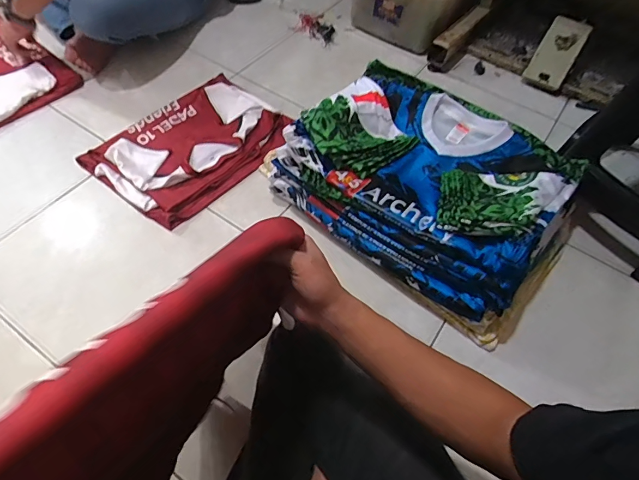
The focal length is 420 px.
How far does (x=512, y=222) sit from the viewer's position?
63.4 cm

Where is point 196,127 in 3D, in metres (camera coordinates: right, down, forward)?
(-0.298, -0.271, 1.015)

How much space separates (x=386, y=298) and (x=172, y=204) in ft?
1.555

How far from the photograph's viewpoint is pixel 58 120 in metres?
0.991

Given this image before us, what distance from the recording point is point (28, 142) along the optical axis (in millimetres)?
953

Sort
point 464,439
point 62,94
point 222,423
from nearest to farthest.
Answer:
point 464,439 → point 222,423 → point 62,94

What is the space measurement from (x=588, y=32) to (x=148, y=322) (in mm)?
1046

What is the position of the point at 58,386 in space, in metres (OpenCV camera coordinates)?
(-0.132, 0.074, 0.213)

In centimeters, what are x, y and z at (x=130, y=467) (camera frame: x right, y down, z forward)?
(-22.8, 27.4, 50.9)

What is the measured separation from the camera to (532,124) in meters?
1.078

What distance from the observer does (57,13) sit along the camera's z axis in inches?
42.51

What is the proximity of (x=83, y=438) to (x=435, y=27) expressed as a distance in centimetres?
112.0

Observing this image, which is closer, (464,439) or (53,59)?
(464,439)

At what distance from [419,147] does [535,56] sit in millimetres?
489

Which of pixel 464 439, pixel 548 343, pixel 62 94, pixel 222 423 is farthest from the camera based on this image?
pixel 62 94

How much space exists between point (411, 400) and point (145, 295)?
1.641ft

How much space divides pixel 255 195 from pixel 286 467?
530mm

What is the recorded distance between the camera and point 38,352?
711 mm

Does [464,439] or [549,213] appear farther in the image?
[549,213]

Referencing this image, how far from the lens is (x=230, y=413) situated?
67.5cm

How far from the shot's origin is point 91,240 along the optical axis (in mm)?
837

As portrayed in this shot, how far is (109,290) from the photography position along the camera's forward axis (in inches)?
30.28

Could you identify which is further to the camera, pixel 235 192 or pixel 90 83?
pixel 90 83
